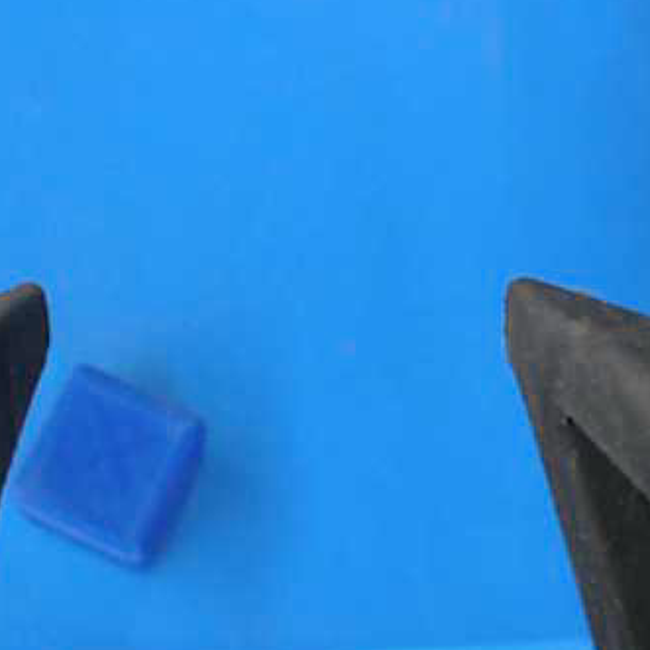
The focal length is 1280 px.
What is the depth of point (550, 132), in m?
0.402
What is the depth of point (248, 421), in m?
0.366
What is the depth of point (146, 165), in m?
0.387
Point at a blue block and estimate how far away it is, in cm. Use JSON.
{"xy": [107, 478], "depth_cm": 31.7}
